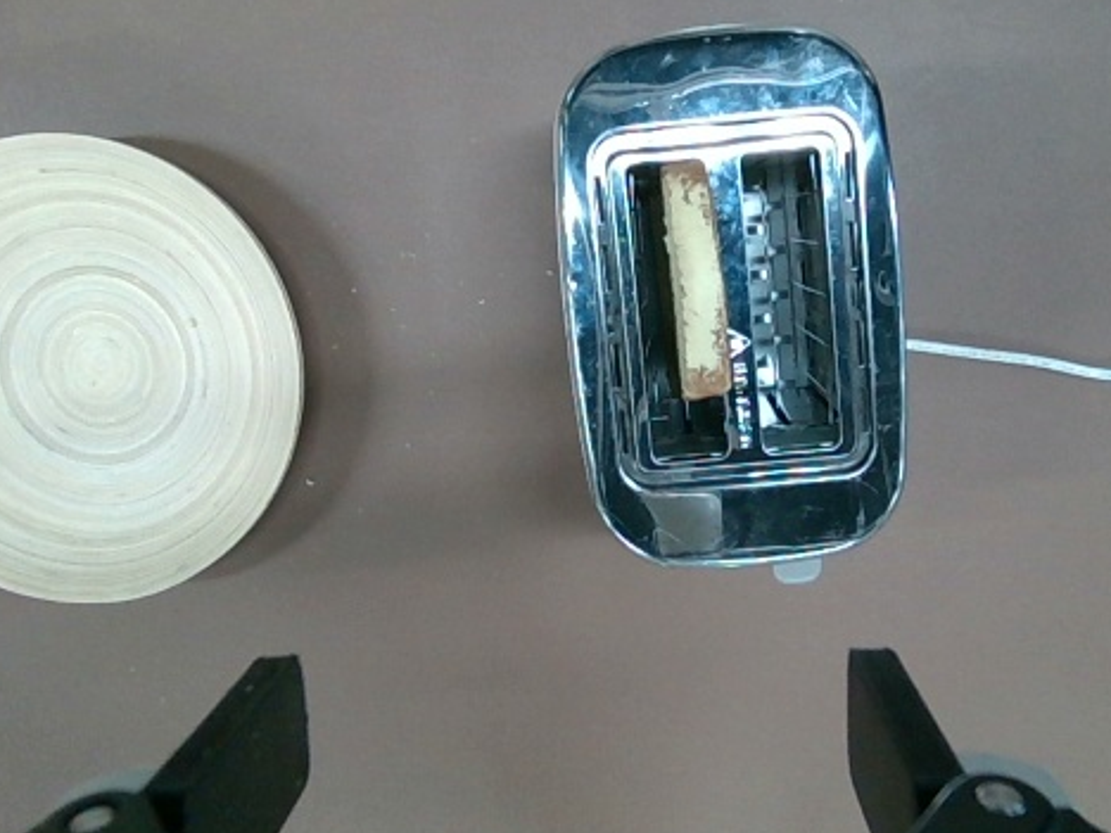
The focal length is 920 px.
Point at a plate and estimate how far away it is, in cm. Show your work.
Location: (89, 342)
Edge pixels: (89, 138), (89, 601)
Apparent span = 601 - 138 = 463 px
Physical span ~ 30.4 cm
Depth = focal length * physical span / apparent span = 920 * 30.4 / 463 = 60.4 cm
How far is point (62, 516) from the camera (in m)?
0.611
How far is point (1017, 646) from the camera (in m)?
0.629
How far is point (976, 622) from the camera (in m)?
0.627
